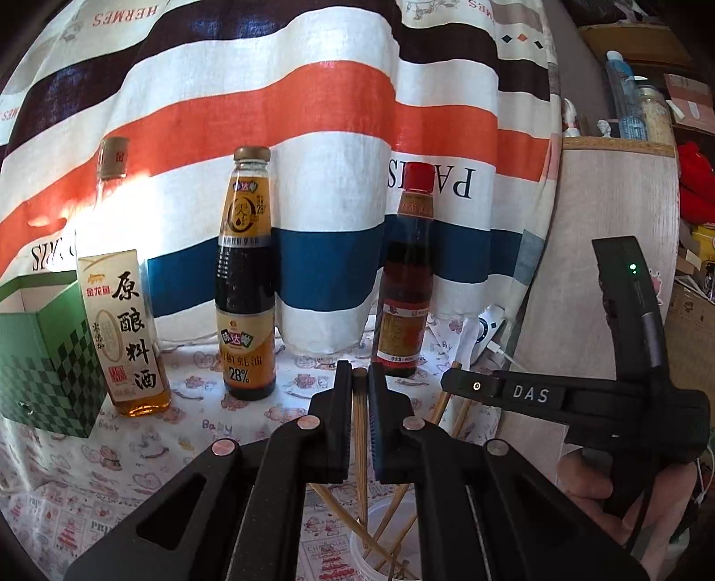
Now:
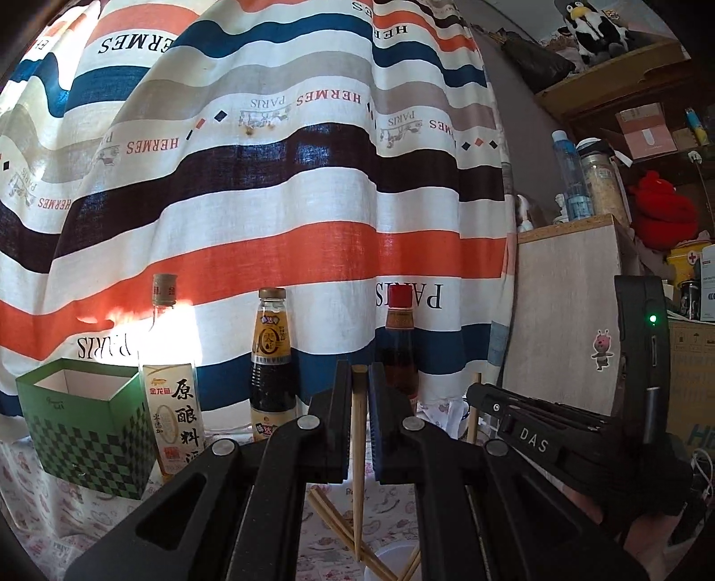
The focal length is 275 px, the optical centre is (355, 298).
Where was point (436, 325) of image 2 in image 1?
[461, 218]
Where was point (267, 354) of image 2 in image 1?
[238, 233]
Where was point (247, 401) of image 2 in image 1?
[212, 302]
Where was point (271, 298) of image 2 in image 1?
[249, 158]
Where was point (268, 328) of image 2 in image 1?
[242, 197]
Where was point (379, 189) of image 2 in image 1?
[401, 55]
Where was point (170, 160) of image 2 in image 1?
[144, 27]
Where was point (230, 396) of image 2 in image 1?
[191, 296]
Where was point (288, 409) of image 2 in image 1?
[263, 310]
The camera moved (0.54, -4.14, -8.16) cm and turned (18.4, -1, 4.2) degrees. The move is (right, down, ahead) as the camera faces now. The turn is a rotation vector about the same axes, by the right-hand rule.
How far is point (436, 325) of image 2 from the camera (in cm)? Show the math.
In image 1: (461, 218)
Lens distortion: too large to triangulate
Depth ≈ 36.9 cm
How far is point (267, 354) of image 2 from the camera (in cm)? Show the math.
In image 1: (238, 233)
Lens distortion: too large to triangulate
Depth ≈ 29.4 cm
